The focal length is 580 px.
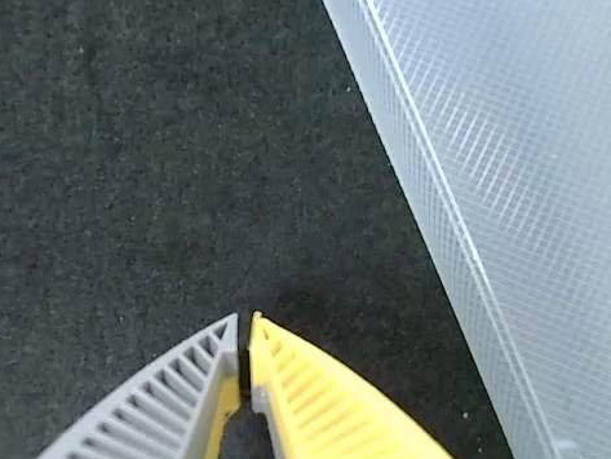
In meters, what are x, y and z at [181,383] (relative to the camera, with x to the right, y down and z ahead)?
(-0.024, 0.029, 0.111)

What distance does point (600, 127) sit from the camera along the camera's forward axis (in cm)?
17.8

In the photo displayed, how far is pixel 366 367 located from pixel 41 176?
113mm

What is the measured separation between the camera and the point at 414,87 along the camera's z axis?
0.178 meters

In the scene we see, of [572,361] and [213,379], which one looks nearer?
[213,379]

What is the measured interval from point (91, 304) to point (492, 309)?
0.389 feet

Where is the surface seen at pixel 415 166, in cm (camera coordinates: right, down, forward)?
(3.3, -1.9, 17.7)

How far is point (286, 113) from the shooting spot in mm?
177

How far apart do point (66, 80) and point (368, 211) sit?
4.03 inches

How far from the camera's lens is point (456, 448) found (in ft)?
0.523

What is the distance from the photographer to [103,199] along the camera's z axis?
0.575 ft

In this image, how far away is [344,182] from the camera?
0.173 metres

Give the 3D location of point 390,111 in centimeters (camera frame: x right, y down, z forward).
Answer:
(2.6, -3.5, 17.7)

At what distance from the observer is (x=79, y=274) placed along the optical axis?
0.565 ft

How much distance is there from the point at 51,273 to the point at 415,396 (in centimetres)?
11.3

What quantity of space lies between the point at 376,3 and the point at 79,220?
0.364 ft

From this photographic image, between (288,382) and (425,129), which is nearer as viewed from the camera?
(288,382)

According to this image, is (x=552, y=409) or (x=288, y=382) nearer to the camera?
(x=288, y=382)

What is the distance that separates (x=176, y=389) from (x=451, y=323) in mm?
88

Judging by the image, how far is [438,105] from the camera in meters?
0.179

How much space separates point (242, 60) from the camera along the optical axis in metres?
0.180
